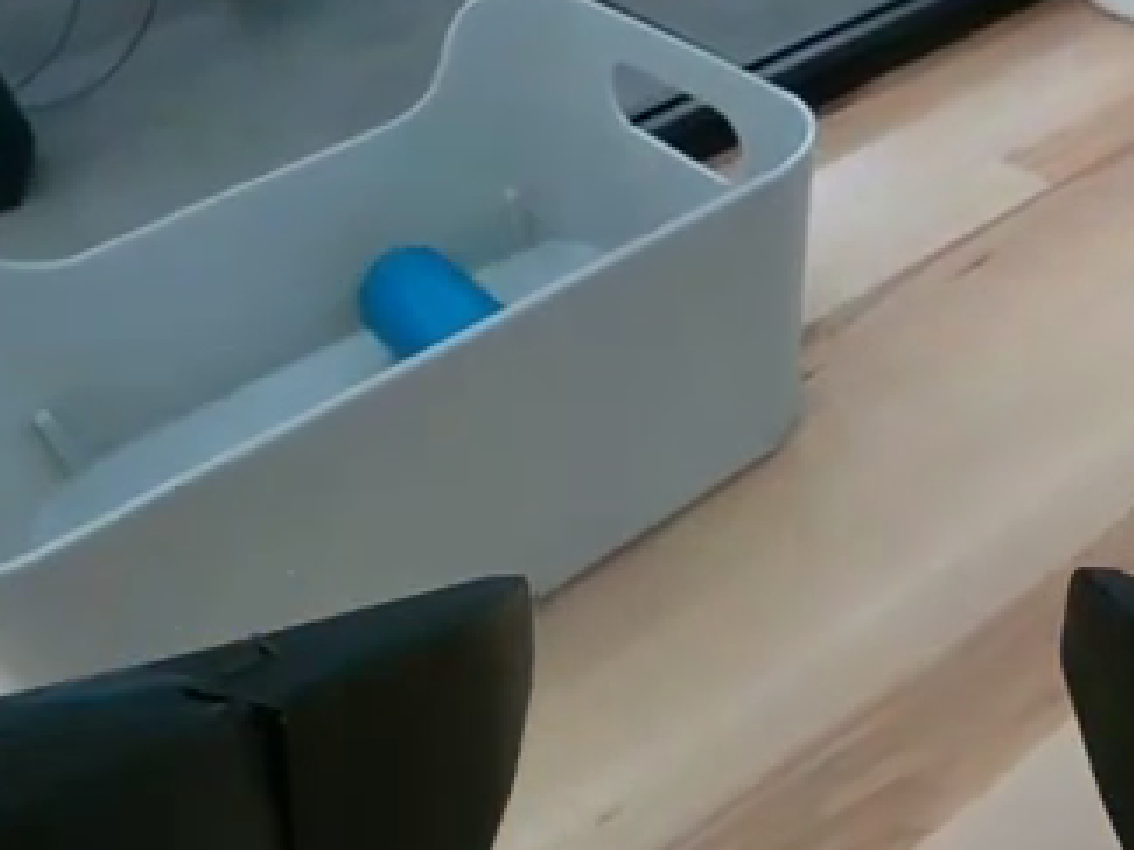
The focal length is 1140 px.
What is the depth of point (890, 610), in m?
0.247
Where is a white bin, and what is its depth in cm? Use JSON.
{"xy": [208, 480], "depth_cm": 18.2}
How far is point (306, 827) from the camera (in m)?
0.063
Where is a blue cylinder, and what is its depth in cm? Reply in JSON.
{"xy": [425, 299], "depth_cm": 31.4}
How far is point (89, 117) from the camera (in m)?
2.374
